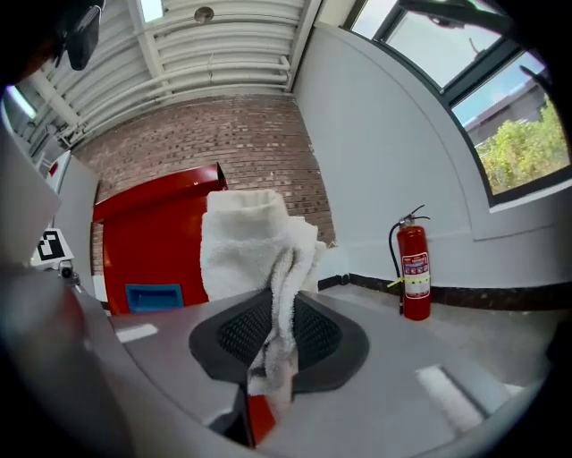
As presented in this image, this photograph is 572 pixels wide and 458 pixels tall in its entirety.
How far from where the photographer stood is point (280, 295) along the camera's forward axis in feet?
0.32

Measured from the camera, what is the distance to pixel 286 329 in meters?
0.09

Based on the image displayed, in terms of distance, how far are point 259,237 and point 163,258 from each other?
11.5 centimetres

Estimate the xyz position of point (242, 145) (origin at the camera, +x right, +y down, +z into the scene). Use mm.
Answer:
(-424, -822, 1264)

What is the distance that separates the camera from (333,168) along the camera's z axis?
1167 millimetres

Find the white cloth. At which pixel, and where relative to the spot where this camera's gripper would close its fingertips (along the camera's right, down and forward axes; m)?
(246, 241), offset (-0.021, -0.040, -0.006)

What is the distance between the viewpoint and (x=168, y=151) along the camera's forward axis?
3.543 feet

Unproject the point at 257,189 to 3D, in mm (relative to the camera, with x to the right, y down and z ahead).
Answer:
(-235, -323, 1214)

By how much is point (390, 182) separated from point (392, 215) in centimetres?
19.6

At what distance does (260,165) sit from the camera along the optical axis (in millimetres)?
1262

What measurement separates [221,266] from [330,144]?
1397 millimetres

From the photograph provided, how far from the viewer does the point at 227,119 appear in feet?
4.23

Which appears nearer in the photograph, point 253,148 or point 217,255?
point 217,255

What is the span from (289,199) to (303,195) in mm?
153

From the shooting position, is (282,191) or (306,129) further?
(306,129)

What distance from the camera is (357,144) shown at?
84.0cm

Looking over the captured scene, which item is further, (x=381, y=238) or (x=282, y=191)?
(x=282, y=191)

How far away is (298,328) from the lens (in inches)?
3.45
